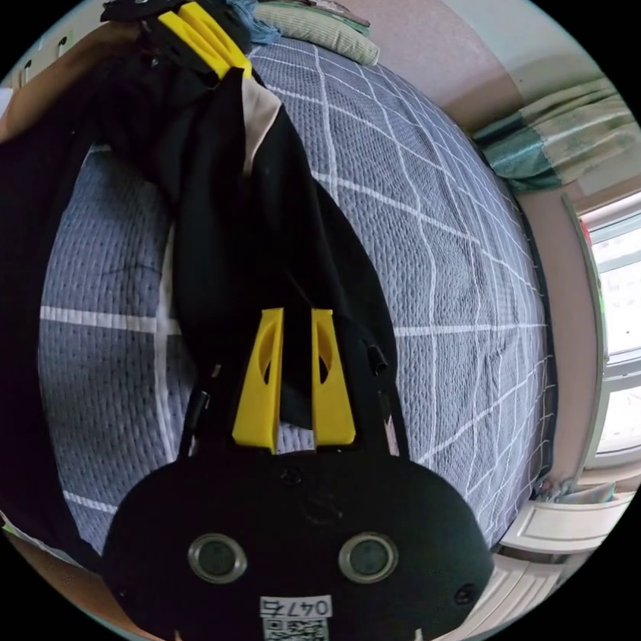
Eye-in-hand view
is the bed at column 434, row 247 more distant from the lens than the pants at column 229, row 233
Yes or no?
yes
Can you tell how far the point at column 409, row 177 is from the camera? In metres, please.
0.278 metres, roughly.
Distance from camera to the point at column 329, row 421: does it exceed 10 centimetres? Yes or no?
no
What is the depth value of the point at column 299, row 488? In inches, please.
It's about 1.7 inches away.
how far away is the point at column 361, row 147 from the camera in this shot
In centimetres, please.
About 23.8 centimetres.
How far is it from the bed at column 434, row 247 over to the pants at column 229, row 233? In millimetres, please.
Just about 272 millimetres.
